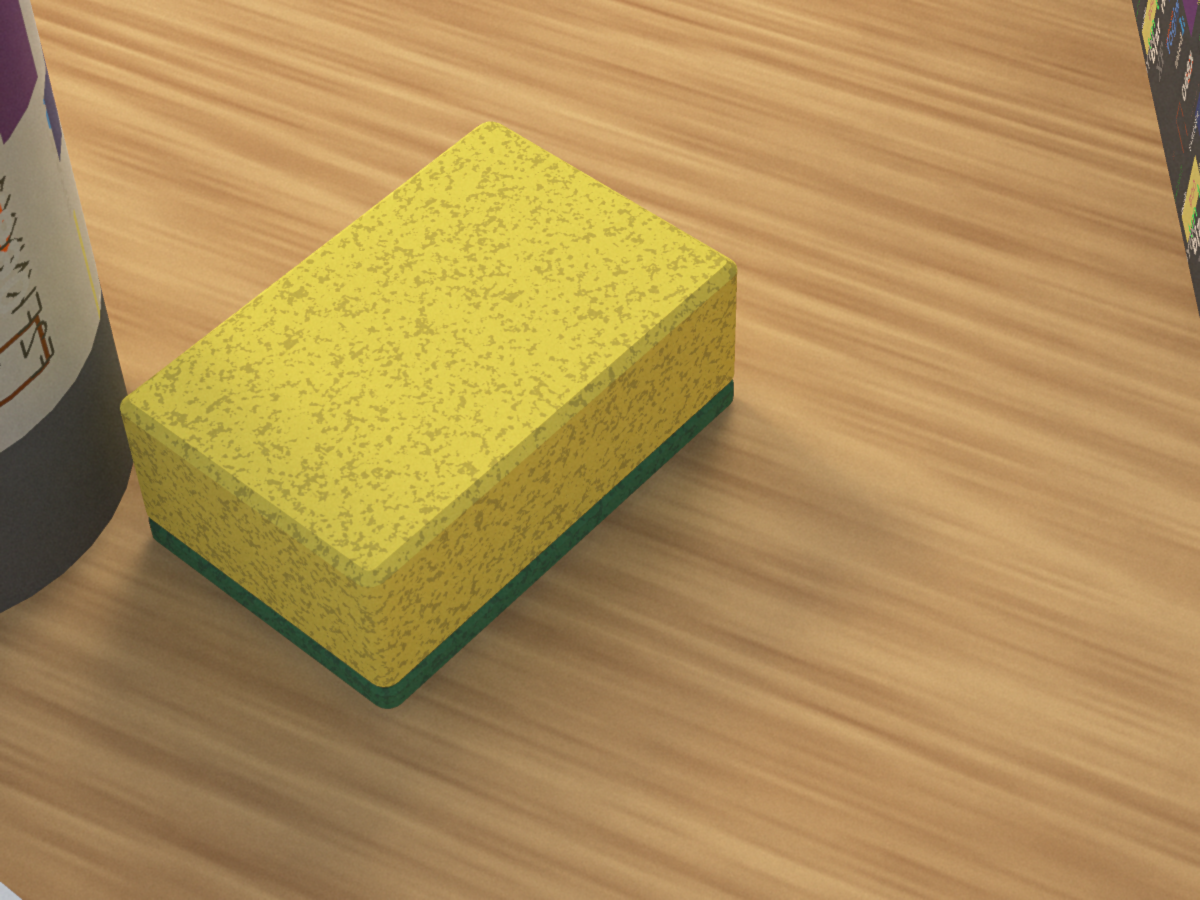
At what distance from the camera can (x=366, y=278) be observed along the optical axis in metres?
0.47

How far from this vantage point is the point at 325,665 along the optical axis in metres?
0.46

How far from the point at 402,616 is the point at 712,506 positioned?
75mm

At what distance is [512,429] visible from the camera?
0.45 m

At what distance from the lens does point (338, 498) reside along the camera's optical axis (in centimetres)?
43.6

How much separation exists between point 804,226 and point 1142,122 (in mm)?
82

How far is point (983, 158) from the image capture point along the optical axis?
0.55 meters

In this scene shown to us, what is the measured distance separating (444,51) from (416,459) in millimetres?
160

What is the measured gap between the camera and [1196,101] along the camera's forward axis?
51.3 cm

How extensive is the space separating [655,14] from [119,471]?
177 millimetres

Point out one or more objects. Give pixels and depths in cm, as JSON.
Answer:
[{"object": "sponge", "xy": [435, 407], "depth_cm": 45.0}]

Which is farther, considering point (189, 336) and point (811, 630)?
point (189, 336)

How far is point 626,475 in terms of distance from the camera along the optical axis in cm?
48.2

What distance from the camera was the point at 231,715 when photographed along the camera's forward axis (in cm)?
45.5

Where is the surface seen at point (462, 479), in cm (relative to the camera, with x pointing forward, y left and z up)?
(43.9, 2.4, -0.5)

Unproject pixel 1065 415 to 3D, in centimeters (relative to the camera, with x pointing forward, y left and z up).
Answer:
(49.7, -9.3, 0.7)

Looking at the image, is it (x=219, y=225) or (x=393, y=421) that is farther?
(x=219, y=225)

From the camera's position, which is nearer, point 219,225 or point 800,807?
point 800,807
